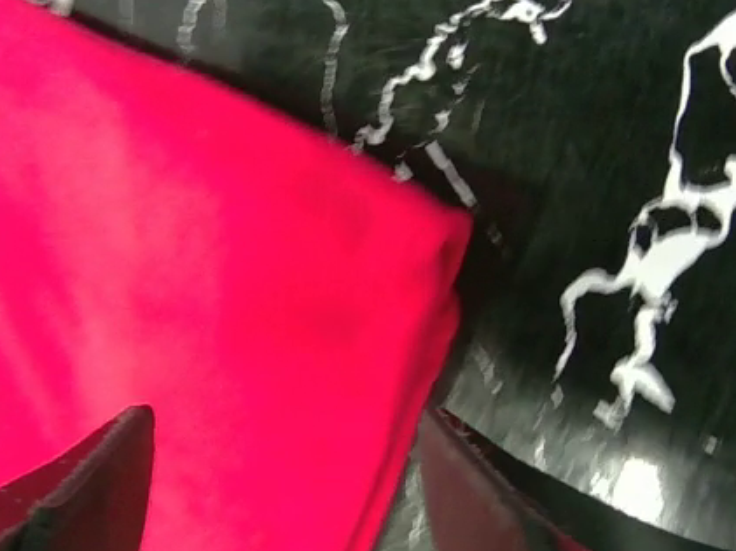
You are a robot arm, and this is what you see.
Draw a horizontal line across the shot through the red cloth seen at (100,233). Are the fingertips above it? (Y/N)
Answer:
N.
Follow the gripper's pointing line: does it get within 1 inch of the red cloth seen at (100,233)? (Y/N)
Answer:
N.
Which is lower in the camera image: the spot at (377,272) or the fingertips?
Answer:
The fingertips.
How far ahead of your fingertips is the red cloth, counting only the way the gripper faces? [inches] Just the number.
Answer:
2.6
